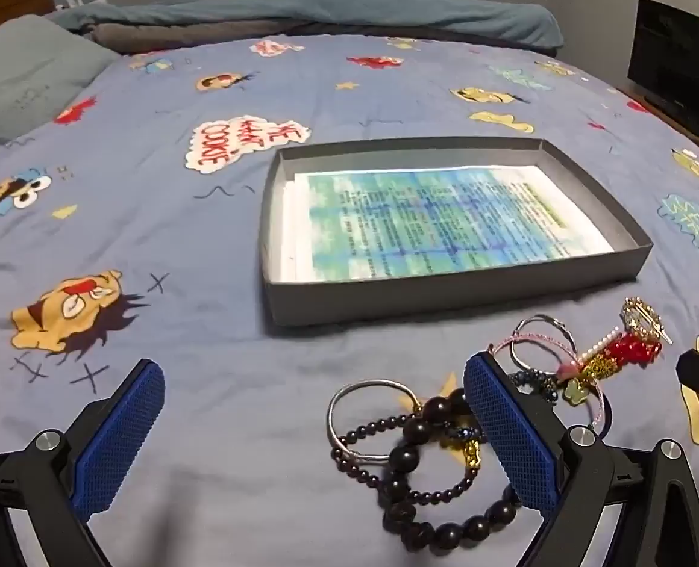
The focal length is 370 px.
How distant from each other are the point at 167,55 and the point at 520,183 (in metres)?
0.927

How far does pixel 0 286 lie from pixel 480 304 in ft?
1.302

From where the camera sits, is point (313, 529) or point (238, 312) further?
point (238, 312)

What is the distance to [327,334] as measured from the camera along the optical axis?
219mm

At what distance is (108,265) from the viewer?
258 millimetres

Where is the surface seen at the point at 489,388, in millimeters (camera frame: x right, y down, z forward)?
(40, 30, 96)

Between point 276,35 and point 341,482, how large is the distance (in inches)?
46.45

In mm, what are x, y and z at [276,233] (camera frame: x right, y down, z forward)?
(-55, -37, 273)

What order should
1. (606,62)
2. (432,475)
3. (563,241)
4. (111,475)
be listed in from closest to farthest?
(111,475) < (432,475) < (563,241) < (606,62)

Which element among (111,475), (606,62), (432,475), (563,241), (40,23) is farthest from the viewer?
(606,62)

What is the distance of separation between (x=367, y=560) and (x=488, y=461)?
0.259 feet

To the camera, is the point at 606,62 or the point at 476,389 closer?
the point at 476,389

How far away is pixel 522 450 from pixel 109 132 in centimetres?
59.7

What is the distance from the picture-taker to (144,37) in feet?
2.774

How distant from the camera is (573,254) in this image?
0.883 feet

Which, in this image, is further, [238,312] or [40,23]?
[40,23]

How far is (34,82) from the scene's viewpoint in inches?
19.92

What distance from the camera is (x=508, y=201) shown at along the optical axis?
1.062 ft

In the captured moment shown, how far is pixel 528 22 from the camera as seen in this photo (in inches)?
37.70

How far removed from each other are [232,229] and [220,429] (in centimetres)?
17.2

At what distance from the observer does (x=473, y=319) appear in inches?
8.91

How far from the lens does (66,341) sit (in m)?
0.193

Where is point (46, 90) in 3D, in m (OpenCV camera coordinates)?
(-0.645, -0.408, 0.514)
